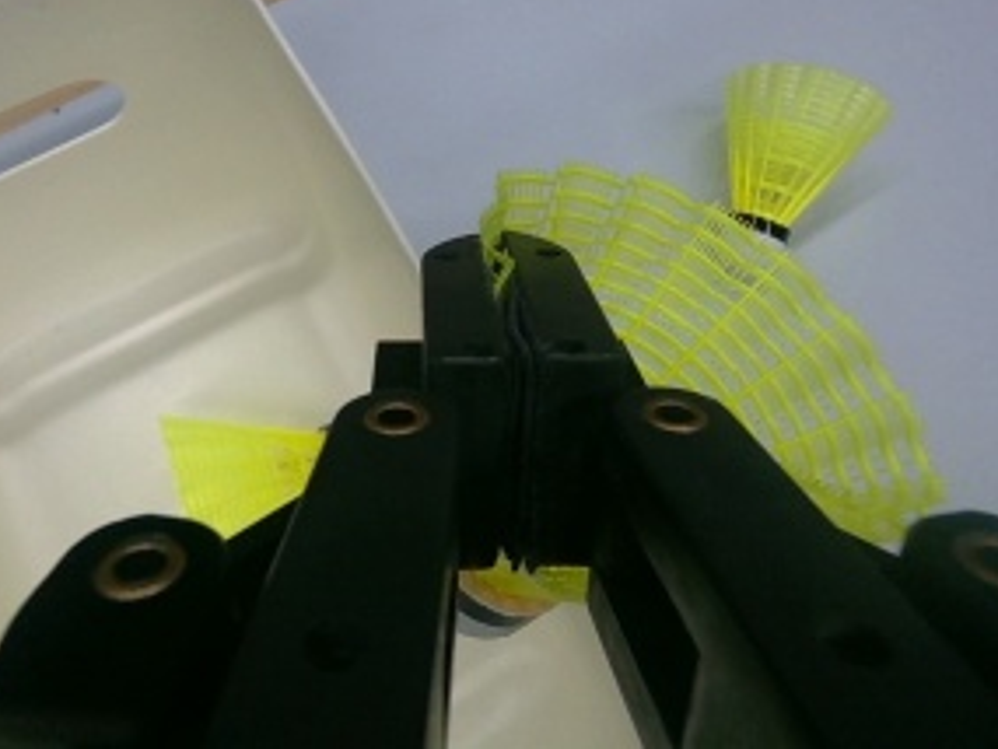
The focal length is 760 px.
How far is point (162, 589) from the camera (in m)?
0.06
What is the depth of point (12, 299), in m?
0.30
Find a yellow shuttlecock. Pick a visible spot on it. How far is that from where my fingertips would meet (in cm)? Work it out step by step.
Where the fingertips would meet: pixel (505, 342), depth: about 11.2 cm
Yellow shuttlecock: pixel (807, 113), depth: about 29.2 cm
Forward = object depth - fingertip depth = 29.2 - 11.2 = 18.0 cm
Right of the fingertips: about 13.3 cm
Down from the fingertips: about -8.5 cm
Total distance = sqrt(forward^2 + right^2 + down^2) = sqrt(18.0^2 + 13.3^2 + (-8.5)^2) = 23.9 cm
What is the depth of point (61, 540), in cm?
29.5
